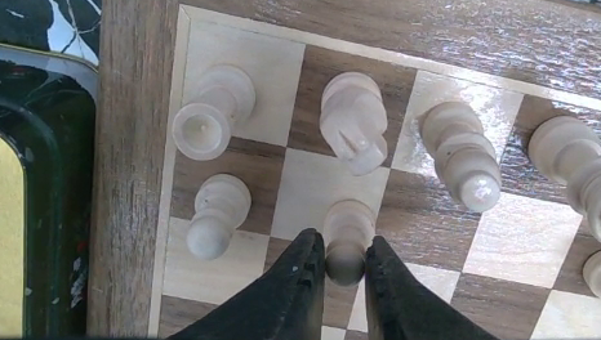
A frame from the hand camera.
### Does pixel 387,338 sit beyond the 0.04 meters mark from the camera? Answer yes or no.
yes

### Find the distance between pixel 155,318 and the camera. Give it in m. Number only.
0.188

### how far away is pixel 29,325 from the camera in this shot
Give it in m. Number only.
0.155

